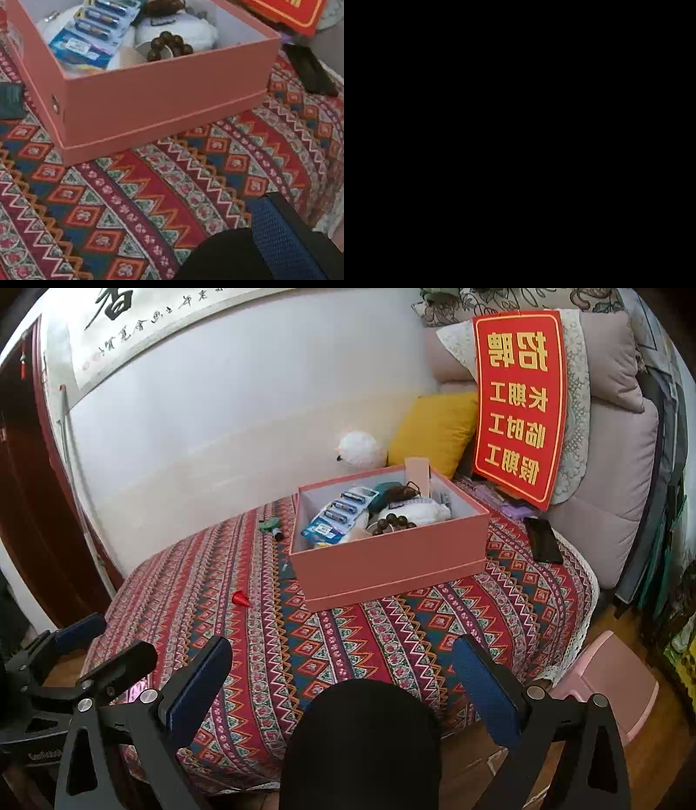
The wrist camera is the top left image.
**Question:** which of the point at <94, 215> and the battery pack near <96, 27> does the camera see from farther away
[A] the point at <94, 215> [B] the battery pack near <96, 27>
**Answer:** [B] the battery pack near <96, 27>

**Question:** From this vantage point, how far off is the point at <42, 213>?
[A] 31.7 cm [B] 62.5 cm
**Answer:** [A] 31.7 cm

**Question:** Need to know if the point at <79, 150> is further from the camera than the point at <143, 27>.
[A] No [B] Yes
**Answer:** [A] No

